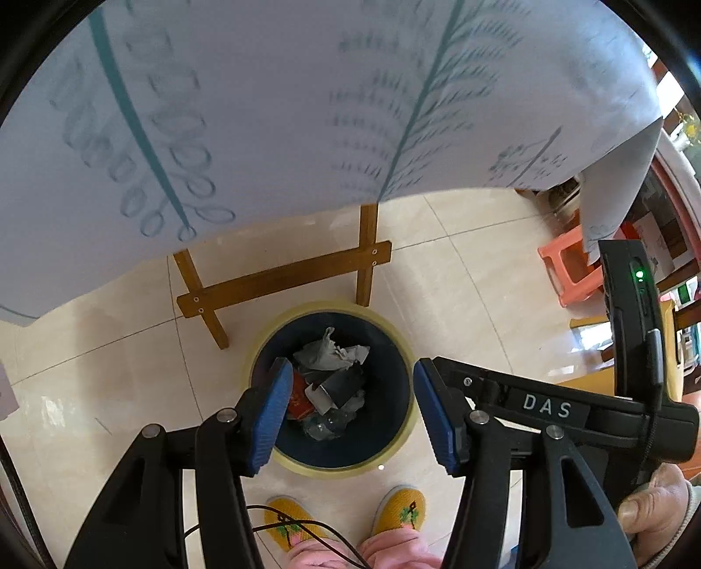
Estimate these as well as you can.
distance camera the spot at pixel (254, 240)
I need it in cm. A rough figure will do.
I'd estimate 64 cm.
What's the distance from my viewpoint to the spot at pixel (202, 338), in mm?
Close to 538 mm.
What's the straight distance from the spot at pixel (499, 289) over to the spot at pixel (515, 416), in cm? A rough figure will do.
Best guess: 76 cm.
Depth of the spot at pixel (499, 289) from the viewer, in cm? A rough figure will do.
Its depth is about 73 cm.
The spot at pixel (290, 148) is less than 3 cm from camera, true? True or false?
False
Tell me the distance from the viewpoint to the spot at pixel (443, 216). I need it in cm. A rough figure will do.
I'd estimate 79 cm.
